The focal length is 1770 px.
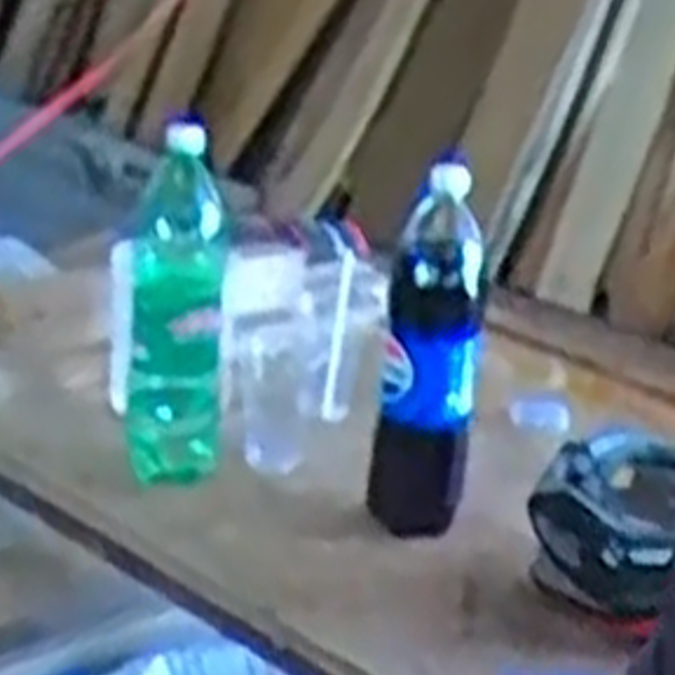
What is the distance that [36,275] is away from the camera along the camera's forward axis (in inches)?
78.85

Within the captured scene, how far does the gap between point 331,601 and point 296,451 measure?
30.5cm

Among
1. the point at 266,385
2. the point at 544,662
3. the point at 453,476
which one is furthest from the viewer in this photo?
the point at 266,385

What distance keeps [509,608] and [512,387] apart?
547mm

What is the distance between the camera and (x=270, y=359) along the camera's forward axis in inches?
74.82

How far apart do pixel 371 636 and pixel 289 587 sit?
0.10 m

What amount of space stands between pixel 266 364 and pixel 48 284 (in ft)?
0.92

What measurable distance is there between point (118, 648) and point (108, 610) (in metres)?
0.06

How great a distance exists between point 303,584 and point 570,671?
0.26 metres

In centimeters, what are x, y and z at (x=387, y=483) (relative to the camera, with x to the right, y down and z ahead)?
(4.6, 13.3, 160.4)

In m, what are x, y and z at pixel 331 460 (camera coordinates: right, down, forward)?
(-0.006, 0.124, 1.787)

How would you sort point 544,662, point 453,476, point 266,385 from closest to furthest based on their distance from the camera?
1. point 544,662
2. point 453,476
3. point 266,385

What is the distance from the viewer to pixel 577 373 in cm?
203.3

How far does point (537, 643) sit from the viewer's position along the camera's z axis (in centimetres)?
143.8

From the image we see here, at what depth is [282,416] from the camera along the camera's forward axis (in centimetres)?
182.9

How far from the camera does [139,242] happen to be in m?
1.78

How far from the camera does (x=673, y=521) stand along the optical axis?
1.56 meters

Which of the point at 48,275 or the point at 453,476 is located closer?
the point at 453,476

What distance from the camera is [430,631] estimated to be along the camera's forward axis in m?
1.46

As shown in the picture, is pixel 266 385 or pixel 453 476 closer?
pixel 453 476

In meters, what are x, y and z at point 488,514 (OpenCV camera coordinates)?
(0.141, 0.165, 1.646)

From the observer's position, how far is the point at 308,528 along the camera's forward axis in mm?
1656
